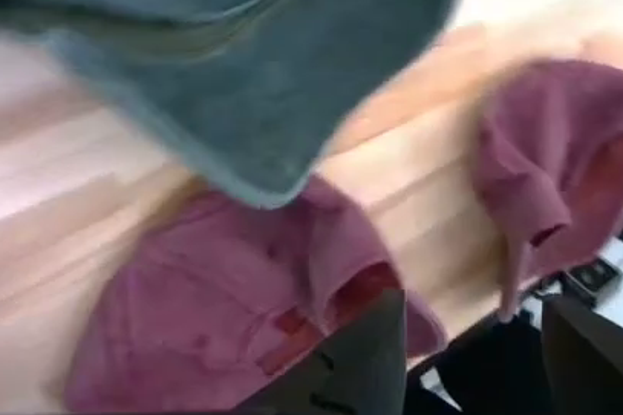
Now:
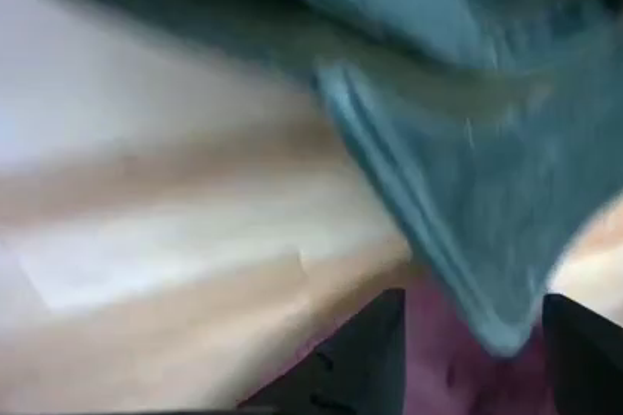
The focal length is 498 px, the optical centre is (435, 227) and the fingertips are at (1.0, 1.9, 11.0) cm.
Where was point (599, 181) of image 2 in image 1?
[332, 92]
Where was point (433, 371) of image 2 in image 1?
[251, 246]
